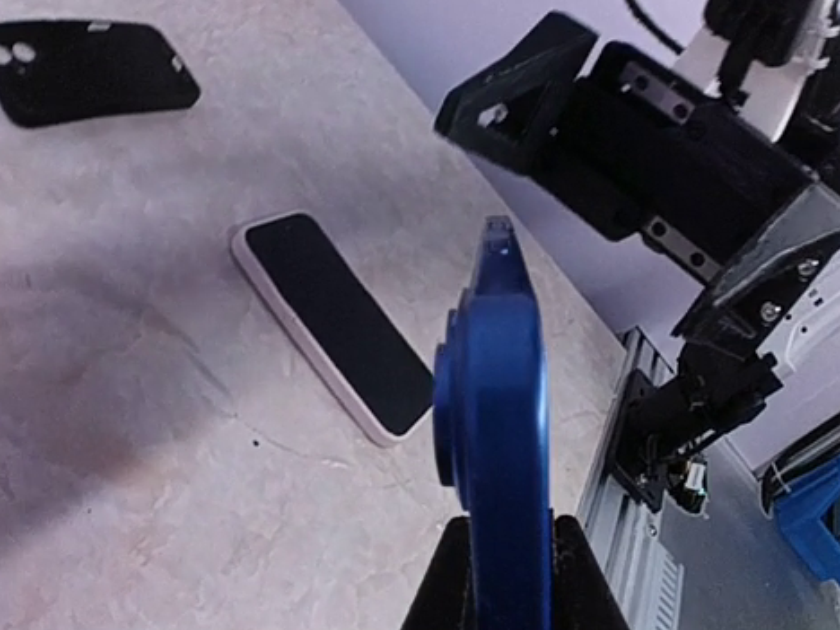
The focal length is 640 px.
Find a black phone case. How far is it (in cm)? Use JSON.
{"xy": [56, 72], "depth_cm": 28.9}
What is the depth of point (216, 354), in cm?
28.4
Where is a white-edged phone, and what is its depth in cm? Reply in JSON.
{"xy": [347, 338], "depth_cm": 35.0}
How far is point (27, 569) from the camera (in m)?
0.150
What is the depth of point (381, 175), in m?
0.539
